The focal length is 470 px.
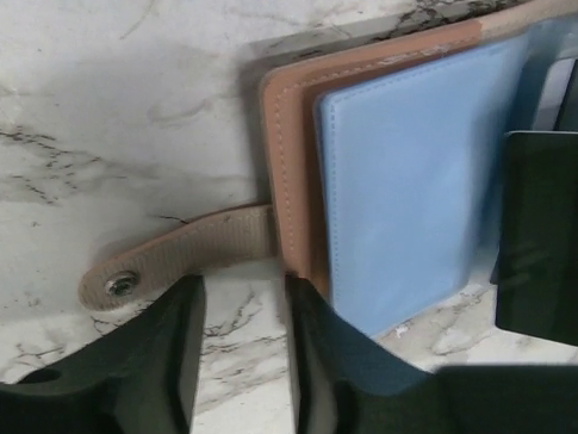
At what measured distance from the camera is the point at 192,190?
0.128 m

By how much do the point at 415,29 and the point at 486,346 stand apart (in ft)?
0.573

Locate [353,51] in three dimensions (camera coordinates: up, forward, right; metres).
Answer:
(0.038, 0.111, 0.015)

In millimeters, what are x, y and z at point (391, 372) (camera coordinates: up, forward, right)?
(-25, 75, 16)

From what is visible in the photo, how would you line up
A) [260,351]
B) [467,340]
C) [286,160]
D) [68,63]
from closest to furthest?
[68,63] → [286,160] → [260,351] → [467,340]

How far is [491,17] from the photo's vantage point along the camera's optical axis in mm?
120

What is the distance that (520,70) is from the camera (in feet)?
0.424

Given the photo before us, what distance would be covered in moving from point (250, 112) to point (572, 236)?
0.320 ft

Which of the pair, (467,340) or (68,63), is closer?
(68,63)

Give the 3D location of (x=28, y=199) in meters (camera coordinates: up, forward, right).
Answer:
(0.004, 0.114, -0.066)

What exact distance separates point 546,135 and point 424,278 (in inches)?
2.39

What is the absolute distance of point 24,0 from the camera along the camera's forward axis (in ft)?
0.296

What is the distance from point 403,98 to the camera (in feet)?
0.383

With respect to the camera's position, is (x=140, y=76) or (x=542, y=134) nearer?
(x=140, y=76)

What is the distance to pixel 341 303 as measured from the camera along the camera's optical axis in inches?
5.89

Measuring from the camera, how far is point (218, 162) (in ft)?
0.413

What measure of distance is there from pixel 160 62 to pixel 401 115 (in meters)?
0.060

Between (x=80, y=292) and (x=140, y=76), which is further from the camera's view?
(x=80, y=292)

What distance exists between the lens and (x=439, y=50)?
0.117 meters

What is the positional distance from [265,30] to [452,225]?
0.087m

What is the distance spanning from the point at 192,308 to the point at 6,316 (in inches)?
2.26

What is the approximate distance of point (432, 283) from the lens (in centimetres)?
16.8

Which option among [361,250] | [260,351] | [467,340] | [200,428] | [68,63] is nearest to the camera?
[68,63]
